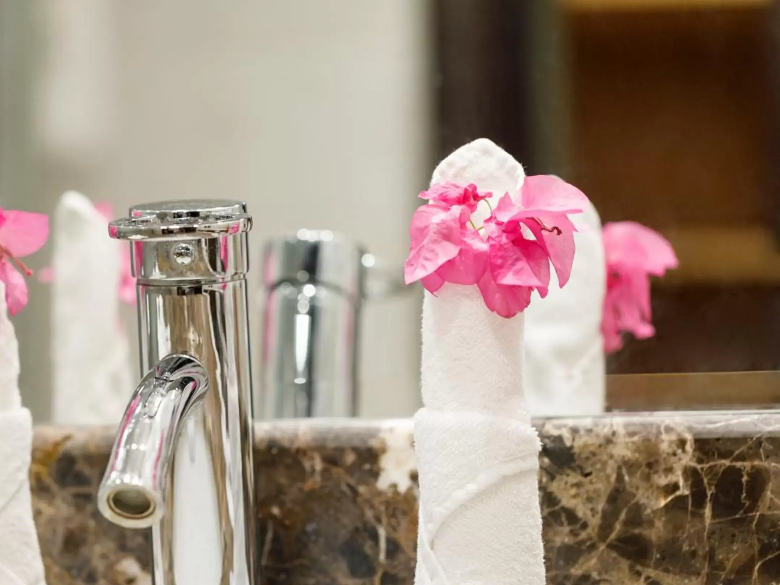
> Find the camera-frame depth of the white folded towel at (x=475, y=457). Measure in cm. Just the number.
64.7
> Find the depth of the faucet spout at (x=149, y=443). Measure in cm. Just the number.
61.3
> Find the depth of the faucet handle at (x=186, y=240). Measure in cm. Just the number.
67.1
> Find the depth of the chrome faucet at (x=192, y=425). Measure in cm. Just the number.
68.3
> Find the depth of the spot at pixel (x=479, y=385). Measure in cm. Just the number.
64.7
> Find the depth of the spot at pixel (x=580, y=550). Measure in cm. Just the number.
73.0
